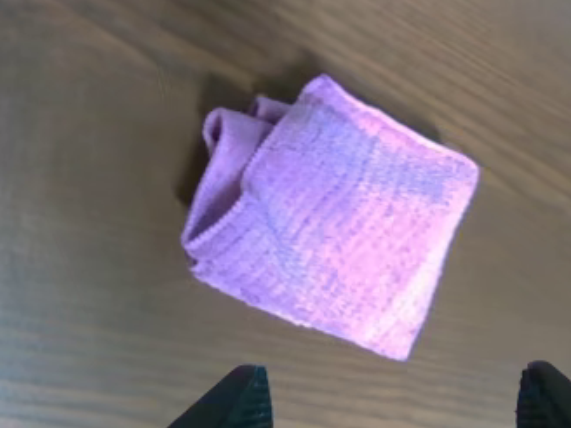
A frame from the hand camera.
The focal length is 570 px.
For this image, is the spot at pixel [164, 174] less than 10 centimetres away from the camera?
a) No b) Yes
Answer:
a
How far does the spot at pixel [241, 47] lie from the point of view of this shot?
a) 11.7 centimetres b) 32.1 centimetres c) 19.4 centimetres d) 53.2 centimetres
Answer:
b
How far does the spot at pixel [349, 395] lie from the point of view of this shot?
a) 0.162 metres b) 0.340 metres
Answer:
b
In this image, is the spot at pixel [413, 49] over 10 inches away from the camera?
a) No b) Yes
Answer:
b
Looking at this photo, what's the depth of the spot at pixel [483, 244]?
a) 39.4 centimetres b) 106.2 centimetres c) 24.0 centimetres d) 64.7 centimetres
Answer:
a
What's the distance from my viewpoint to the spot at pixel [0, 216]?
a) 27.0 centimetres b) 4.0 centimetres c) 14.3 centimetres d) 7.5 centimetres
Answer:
a
